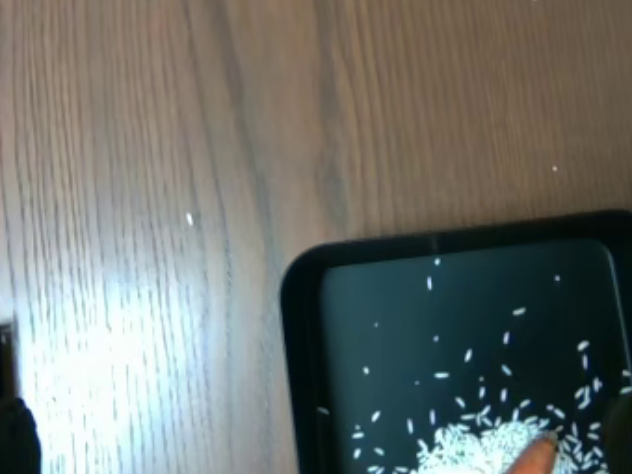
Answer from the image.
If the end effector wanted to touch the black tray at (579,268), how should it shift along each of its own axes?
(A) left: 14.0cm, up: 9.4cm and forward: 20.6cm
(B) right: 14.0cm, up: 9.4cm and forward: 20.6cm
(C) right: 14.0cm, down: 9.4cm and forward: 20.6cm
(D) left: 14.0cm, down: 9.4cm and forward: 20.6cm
(C) right: 14.0cm, down: 9.4cm and forward: 20.6cm
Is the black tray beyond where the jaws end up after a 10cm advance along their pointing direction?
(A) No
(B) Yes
(B) Yes
